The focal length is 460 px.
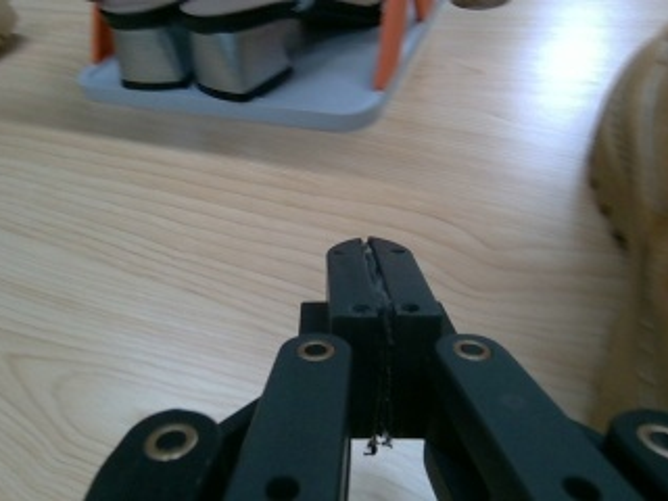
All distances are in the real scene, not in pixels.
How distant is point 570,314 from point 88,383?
19.2cm

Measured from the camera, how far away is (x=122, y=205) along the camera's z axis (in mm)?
250

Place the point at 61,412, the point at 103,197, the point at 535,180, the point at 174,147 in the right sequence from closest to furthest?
1. the point at 61,412
2. the point at 535,180
3. the point at 103,197
4. the point at 174,147

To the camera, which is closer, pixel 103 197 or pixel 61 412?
pixel 61 412

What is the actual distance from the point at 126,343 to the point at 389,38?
0.223 m

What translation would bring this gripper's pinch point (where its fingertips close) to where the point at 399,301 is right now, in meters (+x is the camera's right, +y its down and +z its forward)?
(0.005, 0.003, -0.032)

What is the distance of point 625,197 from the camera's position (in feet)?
0.603

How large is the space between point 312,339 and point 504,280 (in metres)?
0.140

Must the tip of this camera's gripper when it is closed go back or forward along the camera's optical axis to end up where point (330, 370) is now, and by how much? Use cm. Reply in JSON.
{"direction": "back", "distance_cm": 4.6}

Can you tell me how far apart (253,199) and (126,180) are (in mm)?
84

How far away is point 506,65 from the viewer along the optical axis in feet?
1.025

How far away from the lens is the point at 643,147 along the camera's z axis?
0.560 feet

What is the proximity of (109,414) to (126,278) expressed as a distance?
0.221ft

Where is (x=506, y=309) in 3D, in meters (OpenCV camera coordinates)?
(0.069, 0.024, 0.182)

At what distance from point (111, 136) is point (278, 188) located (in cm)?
13.7

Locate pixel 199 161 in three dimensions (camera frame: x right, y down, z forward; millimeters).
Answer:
(-81, -53, 271)

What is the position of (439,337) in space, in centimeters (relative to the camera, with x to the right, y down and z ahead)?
(1.8, 1.5, 7.7)

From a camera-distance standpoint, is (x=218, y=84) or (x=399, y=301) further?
(x=218, y=84)

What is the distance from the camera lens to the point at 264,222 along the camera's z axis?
0.754 ft

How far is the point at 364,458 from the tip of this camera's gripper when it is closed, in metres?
0.071

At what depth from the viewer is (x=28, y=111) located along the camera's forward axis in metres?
0.337

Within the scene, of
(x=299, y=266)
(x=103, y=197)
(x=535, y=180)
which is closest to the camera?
(x=299, y=266)

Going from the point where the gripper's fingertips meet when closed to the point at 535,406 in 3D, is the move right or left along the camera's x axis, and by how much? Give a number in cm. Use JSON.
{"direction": "right", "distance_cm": 1.9}

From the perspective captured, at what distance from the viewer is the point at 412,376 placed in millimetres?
79

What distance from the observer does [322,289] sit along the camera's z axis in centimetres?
19.8

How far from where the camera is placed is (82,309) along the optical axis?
0.202 metres

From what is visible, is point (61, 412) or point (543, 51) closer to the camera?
point (61, 412)
